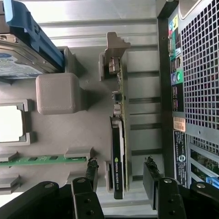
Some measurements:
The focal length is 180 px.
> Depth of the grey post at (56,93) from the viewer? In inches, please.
I'd say 4.9 inches.
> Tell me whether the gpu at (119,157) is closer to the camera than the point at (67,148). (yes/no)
Yes.
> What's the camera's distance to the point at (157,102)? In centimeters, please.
Roughly 27.3 centimeters from the viewpoint.
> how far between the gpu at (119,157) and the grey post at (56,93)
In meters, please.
Roughly 0.104 meters in a straight line.
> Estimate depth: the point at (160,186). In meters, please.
Around 0.095 meters.
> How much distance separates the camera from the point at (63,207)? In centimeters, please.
9.6 centimeters or so.
